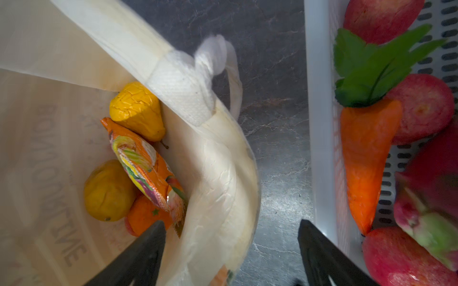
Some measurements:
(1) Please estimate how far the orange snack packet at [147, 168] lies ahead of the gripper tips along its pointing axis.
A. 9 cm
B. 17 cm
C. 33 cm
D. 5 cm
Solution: A.
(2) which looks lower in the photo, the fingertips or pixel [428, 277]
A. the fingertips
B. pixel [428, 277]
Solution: B.
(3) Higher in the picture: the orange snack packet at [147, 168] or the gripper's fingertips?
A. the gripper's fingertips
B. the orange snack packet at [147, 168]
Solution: B.
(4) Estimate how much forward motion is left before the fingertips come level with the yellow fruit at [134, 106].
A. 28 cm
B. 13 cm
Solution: B.
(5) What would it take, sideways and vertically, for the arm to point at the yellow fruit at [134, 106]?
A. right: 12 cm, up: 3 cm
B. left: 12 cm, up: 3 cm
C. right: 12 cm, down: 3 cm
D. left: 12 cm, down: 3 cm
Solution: B.
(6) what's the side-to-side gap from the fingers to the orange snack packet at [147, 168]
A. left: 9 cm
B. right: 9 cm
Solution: A.
